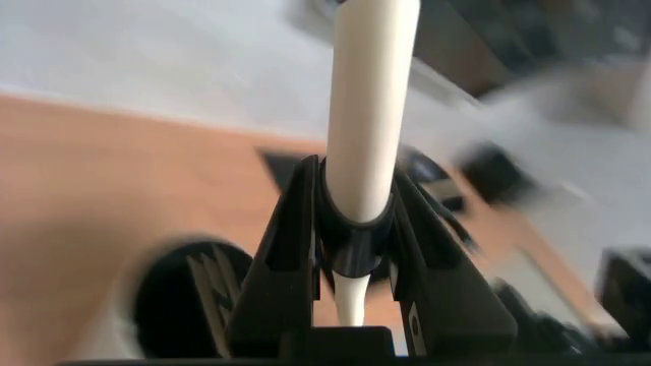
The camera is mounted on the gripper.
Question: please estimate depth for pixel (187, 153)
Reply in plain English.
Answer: Roughly 67.1 cm.

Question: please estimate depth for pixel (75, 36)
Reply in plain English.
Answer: Roughly 53.0 cm.

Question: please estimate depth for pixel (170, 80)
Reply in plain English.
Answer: Roughly 68.1 cm.

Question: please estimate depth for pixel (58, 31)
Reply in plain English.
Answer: Roughly 51.4 cm.

